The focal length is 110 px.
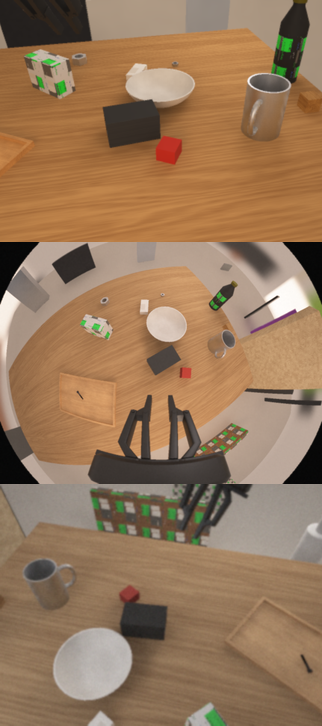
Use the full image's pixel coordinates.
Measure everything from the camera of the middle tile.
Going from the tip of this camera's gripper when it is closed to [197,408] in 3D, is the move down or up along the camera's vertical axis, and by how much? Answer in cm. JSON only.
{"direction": "down", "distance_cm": 13.6}

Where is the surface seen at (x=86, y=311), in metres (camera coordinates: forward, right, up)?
(0.386, -0.361, 0.251)

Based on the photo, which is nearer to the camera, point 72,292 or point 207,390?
point 207,390

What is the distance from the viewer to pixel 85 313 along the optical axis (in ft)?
1.262

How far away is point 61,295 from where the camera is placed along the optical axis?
1151mm

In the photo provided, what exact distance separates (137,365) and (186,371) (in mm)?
181

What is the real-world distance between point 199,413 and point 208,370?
19.0 cm

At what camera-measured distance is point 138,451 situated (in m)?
0.338

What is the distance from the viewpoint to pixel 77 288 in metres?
1.215

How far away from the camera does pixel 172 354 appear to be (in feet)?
1.152

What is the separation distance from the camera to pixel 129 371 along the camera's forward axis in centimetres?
38.1

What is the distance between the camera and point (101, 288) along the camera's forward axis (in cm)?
41.1

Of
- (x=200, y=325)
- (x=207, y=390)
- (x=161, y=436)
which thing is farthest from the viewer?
(x=200, y=325)

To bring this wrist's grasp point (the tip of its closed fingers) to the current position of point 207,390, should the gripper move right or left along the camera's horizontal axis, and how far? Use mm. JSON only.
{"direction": "right", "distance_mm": 198}

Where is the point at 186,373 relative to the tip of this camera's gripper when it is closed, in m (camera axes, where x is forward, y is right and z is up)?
(0.227, 0.096, 0.013)

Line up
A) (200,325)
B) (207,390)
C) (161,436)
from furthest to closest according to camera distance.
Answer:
(200,325), (207,390), (161,436)

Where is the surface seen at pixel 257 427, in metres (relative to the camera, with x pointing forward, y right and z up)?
(1.318, 2.102, -1.410)

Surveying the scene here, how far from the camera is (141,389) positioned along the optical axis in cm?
37.7

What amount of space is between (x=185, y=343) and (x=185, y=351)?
0.034 meters

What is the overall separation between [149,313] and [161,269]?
0.371m

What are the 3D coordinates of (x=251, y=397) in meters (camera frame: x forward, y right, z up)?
(1.359, 1.615, -0.629)

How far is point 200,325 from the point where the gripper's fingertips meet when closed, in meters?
0.410

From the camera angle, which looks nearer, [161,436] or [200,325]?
[161,436]

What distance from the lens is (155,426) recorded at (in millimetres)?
364

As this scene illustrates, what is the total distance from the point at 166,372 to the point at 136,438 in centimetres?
29.8

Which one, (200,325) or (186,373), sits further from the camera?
(200,325)

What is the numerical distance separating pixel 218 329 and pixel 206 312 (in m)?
0.104
